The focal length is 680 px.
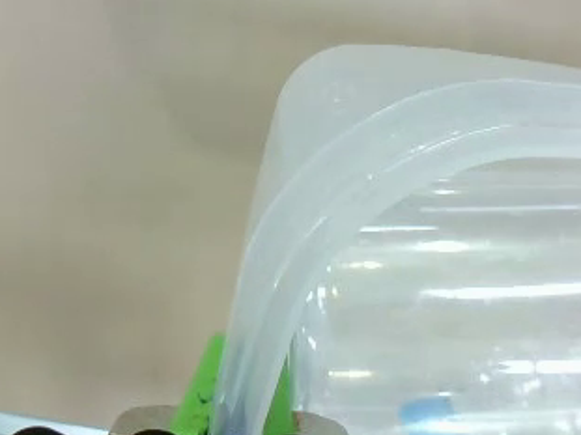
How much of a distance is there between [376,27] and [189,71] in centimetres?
9.7

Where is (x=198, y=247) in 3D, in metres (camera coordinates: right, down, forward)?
(-0.048, 0.016, 0.358)

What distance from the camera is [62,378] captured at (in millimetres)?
374

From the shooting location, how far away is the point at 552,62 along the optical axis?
13.85 inches

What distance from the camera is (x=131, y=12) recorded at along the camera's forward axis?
12.29 inches

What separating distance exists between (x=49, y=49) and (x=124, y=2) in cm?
4.4

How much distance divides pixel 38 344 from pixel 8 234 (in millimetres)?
69

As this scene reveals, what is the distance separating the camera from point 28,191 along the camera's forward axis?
334 millimetres

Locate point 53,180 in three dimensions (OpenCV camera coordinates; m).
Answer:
(-0.122, -0.019, 0.334)

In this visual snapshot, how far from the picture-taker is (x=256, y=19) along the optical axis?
0.323m

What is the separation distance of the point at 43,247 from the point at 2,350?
0.072 m

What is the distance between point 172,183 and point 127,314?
80 millimetres

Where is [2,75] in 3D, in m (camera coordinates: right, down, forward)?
(-0.142, -0.072, 0.312)

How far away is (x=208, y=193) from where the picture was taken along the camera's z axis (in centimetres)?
34.9

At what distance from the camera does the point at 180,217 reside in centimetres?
35.1

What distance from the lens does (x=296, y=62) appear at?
0.333 m

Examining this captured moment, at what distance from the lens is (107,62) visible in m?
0.319

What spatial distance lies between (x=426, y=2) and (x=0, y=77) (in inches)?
8.65
